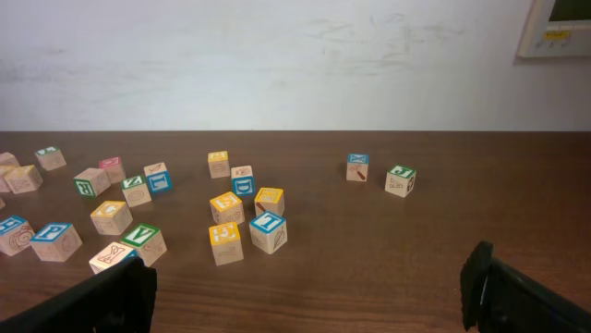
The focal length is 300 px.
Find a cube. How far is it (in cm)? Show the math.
Position in the image: (56, 240)
Opposite edges: (44, 228), (69, 256)
Size in pixels = √((69 − 44)² + (256 − 228)²) = 38 px
Actual size ≈ 4.2 cm
Depth = focal length × actual size / size in pixels = 300 × 4.2 / 38 = 33.2 cm
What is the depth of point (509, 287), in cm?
7.3
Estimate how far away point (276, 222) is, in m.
0.329
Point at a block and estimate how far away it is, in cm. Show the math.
Position in the image: (268, 226)
Opposite edges: (268, 212), (268, 252)
Size in pixels = 252 − 212 = 40 px
Actual size ≈ 4.4 cm
Depth = focal length × actual size / size in pixels = 300 × 4.4 / 40 = 33.0 cm
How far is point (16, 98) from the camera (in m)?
0.654
